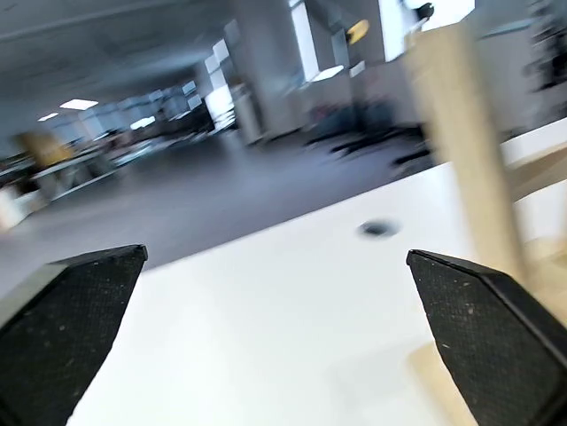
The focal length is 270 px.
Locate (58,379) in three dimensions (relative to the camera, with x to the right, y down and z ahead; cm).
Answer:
(-4.8, 3.1, 5.7)

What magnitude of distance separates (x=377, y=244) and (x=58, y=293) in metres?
0.345

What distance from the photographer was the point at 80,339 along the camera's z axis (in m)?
0.065

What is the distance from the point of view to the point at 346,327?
259mm

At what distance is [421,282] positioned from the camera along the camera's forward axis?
88 mm

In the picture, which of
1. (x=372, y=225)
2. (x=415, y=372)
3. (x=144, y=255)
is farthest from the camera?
(x=372, y=225)

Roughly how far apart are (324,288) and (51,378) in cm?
27.5

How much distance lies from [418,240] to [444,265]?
0.970 ft

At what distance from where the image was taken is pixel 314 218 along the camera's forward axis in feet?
1.499

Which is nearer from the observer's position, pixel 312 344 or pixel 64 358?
pixel 64 358

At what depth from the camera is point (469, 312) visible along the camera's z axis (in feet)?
0.216

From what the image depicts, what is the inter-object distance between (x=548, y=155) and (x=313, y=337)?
220 mm

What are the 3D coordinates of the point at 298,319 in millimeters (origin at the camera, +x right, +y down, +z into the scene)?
(15, 92, 281)

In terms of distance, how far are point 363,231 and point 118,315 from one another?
35.1 cm

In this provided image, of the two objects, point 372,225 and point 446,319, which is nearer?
point 446,319

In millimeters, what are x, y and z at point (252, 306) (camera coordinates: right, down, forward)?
(-36, 87, 314)

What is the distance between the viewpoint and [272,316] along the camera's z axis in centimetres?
29.4

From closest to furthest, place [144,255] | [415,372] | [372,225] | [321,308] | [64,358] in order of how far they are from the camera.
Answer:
[64,358]
[144,255]
[415,372]
[321,308]
[372,225]

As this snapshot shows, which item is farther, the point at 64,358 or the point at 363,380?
the point at 363,380

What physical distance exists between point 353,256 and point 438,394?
0.587 ft

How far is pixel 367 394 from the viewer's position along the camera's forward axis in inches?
7.99

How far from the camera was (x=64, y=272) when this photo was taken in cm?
6.2

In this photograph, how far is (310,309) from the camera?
0.949 feet
